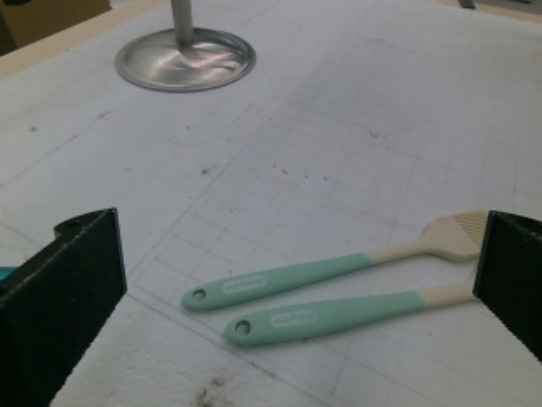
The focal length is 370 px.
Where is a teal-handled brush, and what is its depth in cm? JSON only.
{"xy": [310, 319], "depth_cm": 19.2}
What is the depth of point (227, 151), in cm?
28.9
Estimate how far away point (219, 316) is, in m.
0.194
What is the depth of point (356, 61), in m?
0.404
